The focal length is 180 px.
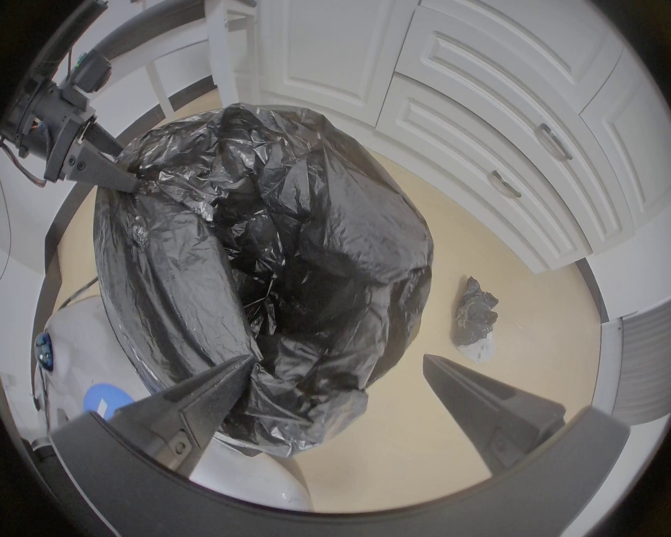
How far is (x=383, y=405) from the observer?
305 mm

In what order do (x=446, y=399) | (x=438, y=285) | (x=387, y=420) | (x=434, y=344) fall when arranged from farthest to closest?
(x=438, y=285), (x=434, y=344), (x=387, y=420), (x=446, y=399)

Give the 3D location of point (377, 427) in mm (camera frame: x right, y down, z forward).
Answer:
(85, 317, 289)

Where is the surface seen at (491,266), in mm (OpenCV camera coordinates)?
(485, -9, 456)

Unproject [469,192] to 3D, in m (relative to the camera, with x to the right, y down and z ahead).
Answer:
(0.411, -0.234, 0.455)

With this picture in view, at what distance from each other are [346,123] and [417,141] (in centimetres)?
23.2

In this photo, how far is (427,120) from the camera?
13.93 inches

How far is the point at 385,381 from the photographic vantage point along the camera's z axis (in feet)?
1.06

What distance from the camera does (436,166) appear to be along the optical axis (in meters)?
0.46

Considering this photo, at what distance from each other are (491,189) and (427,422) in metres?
0.62

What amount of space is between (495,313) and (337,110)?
2.244ft

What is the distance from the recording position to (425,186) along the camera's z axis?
51.5cm

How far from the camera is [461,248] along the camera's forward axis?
0.46 meters

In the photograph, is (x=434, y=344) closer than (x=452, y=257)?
Yes

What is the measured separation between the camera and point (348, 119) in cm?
47.1

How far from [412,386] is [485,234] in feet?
1.71

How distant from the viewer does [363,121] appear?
44.9 centimetres

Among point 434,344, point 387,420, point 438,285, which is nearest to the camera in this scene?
point 387,420

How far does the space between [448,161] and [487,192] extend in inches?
5.80

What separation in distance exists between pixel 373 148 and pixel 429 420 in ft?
2.52

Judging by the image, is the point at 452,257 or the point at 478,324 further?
the point at 452,257

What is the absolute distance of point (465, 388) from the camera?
55 mm

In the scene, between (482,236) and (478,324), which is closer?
(478,324)
